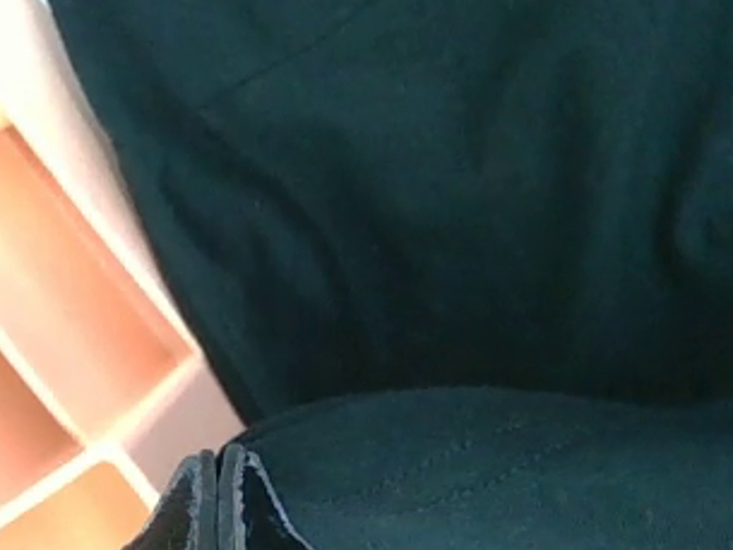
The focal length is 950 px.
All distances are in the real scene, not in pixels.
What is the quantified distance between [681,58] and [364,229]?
3.08 inches

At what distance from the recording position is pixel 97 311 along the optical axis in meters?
0.234

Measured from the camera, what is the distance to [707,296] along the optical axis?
0.220 meters

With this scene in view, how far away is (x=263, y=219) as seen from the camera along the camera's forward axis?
241mm

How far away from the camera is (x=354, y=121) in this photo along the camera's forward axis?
0.757 feet

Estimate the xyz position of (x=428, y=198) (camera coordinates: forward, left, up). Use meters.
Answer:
(0.231, -0.014, 0.018)

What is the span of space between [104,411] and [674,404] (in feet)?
0.440

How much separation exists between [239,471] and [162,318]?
0.118 meters

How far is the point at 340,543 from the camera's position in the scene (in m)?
0.190

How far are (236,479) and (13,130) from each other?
156mm

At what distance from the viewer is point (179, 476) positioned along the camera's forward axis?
12.3 cm

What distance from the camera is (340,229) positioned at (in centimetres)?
23.8

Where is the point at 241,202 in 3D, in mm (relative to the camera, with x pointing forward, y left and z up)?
(241, 32, 18)

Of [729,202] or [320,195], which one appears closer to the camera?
[729,202]

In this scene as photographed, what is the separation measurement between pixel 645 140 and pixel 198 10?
108 millimetres

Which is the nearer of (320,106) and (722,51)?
(722,51)

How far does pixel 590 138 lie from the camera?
21.9cm

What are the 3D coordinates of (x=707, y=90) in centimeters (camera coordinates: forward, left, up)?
(21.2, -7.0, 3.8)

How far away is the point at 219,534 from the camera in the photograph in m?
0.102

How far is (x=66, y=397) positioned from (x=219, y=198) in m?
0.065

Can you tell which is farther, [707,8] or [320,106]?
[320,106]
